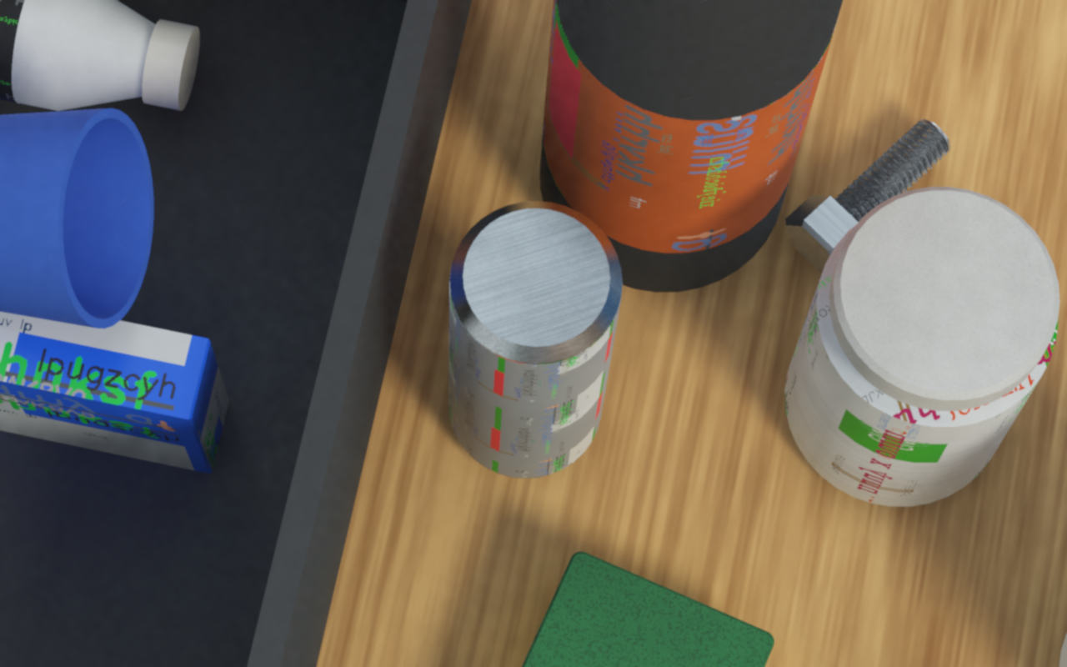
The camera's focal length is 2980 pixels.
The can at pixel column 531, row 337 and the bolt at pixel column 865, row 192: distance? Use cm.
19.2

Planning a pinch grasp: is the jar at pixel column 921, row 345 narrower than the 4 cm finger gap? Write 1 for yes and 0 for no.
0

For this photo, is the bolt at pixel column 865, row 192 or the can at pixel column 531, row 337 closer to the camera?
can

